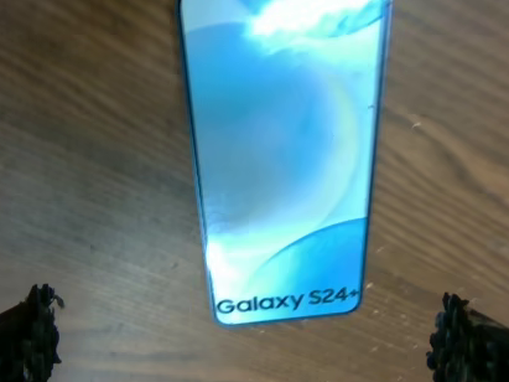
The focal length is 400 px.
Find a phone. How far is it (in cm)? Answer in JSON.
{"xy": [286, 27], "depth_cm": 14.2}
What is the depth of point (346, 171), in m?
0.169
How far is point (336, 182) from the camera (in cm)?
17.1
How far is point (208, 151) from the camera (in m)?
0.159
